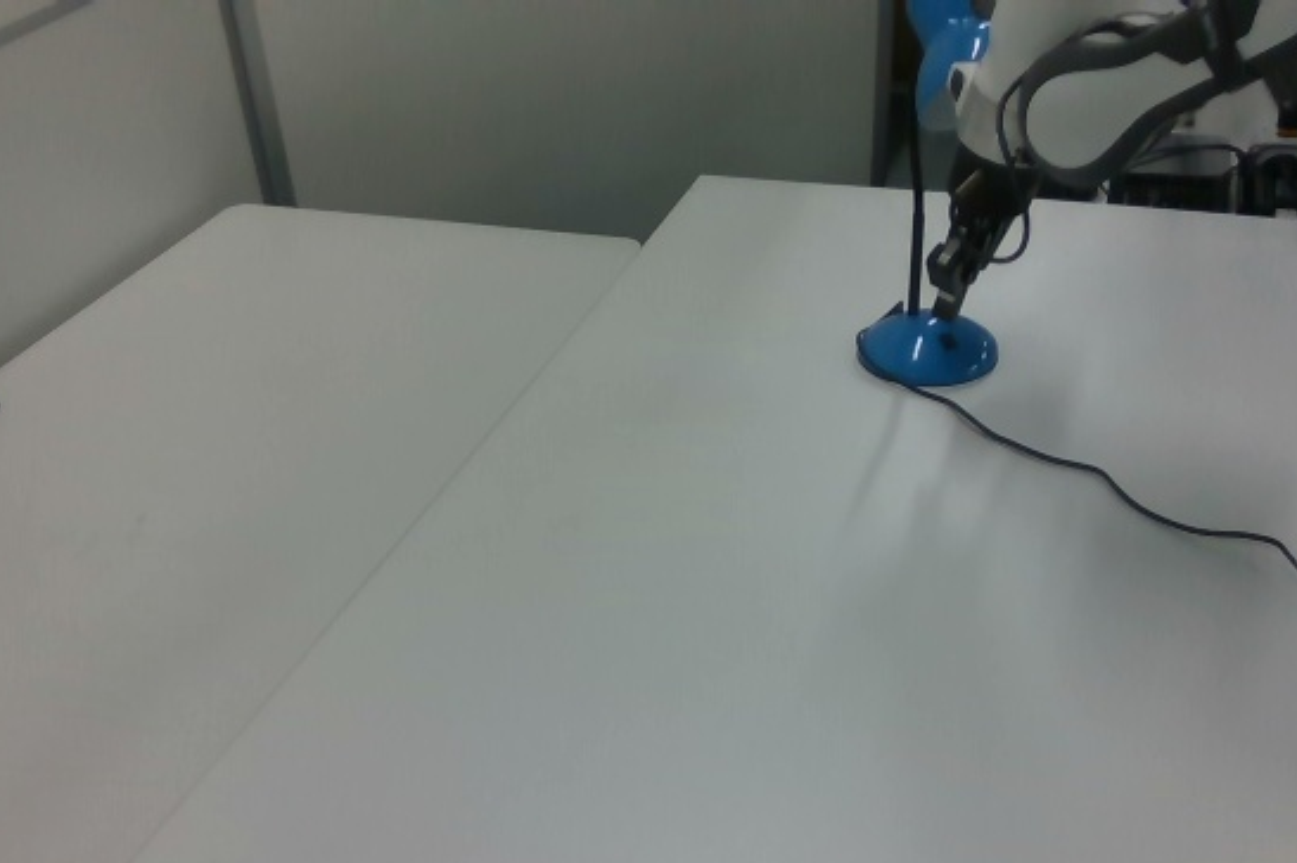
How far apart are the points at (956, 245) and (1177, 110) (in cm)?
27.2
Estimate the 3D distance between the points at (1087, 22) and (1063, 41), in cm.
2.1
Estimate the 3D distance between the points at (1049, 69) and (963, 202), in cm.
20.3
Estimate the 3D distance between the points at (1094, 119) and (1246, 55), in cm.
10.5
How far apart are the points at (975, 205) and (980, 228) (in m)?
0.03
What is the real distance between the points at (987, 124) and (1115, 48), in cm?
17.5
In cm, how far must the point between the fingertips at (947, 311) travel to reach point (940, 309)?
1.9
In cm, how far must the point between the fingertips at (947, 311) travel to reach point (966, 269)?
6.5
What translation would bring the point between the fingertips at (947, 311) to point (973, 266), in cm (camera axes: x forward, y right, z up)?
-6.5, 0.8, 2.8
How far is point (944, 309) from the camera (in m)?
1.33
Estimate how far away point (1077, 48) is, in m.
1.02
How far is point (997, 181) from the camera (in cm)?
120.2
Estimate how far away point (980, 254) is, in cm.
127.2
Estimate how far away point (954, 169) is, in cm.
123.3
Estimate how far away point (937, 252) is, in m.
1.25
